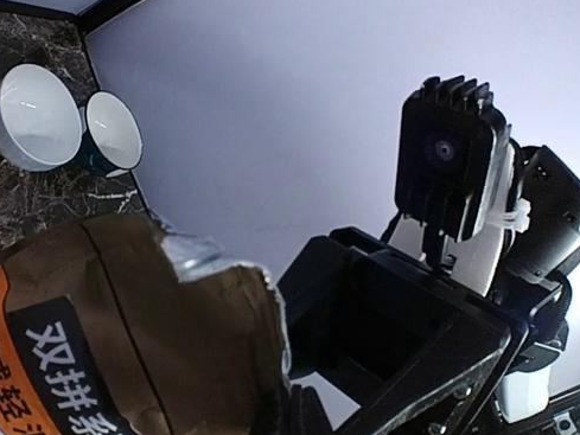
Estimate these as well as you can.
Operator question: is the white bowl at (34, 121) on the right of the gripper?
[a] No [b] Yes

a

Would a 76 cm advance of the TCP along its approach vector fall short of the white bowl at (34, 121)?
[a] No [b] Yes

a

